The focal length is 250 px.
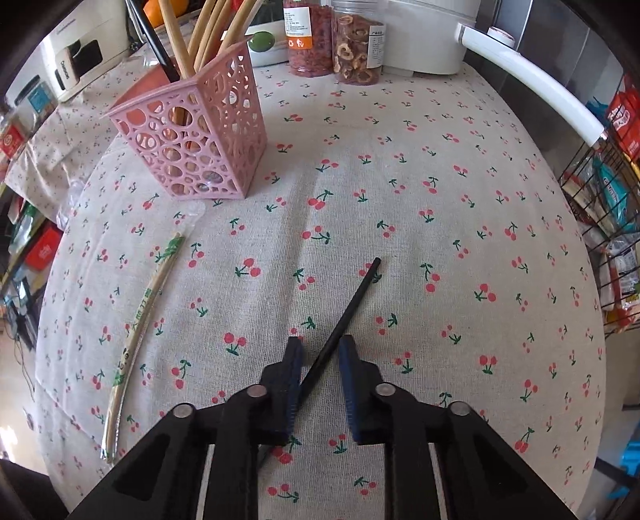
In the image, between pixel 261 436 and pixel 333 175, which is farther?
pixel 333 175

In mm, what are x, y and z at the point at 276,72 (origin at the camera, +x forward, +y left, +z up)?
(232, 60, 275)

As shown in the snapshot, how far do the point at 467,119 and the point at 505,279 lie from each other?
195 mm

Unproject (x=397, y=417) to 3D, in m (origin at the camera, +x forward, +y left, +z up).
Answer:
(0.065, -0.023, -0.042)

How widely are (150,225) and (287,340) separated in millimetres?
145

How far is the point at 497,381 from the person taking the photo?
0.369ft

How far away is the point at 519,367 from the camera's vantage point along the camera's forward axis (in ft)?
0.37

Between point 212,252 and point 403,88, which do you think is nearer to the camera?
point 212,252

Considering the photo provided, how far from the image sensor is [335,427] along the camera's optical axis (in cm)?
11.1

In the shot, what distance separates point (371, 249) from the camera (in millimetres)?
145

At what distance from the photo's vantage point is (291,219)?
0.15 meters

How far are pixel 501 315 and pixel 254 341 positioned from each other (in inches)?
5.97

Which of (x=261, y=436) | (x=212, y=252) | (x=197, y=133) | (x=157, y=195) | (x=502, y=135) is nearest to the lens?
(x=261, y=436)

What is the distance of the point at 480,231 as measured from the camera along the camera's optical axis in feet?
0.49

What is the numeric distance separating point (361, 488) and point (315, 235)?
5.94 inches

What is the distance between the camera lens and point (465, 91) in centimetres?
22.0

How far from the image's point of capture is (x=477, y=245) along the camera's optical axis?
0.475ft

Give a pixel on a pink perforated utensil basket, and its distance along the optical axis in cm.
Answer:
(192, 138), 10.5 cm

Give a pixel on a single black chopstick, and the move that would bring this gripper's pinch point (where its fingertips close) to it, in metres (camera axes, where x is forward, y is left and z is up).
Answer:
(344, 320), offset (0.000, -0.011, 0.016)
